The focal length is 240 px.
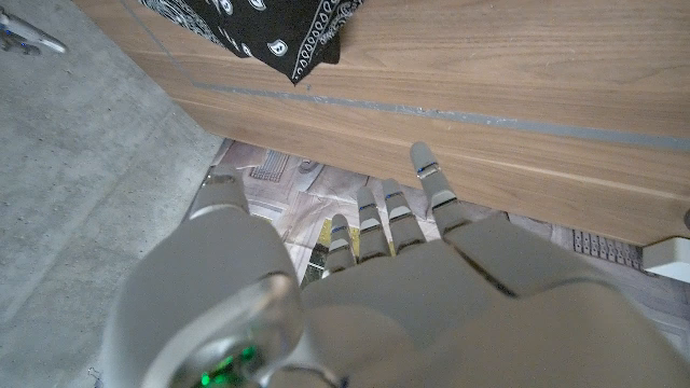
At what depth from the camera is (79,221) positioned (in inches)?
27.88

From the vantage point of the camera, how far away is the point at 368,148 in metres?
0.593

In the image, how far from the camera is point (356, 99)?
0.470m

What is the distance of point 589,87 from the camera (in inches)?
11.33

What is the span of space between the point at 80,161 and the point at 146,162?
0.523 feet

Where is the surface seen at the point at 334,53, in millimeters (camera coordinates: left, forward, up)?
(7, 320, 180)

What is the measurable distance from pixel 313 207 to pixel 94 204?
664 mm

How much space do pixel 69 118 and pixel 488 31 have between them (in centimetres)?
96.9

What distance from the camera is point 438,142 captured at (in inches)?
18.65

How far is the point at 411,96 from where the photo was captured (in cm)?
40.8

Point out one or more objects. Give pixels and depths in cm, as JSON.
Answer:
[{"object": "bandana", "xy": [270, 26], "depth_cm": 26.1}]

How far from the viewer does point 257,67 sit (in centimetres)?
51.4

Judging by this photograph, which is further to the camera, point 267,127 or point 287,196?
point 287,196

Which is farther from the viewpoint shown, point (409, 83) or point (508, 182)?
point (508, 182)

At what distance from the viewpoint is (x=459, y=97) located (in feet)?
1.218

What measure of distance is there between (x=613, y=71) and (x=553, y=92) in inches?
2.02

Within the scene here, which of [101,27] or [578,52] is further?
[101,27]

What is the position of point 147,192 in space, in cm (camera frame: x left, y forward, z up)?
(68.1, 84.6, 2.5)
